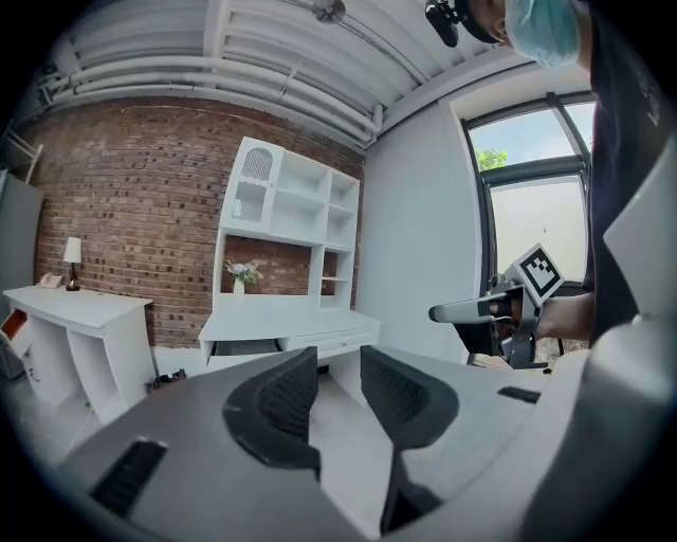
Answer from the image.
sensor-to-drawer located at (245, 348) distance (mm): 827
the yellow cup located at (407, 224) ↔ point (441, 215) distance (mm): Not visible.
distance from camera to point (234, 229) (mm): 859
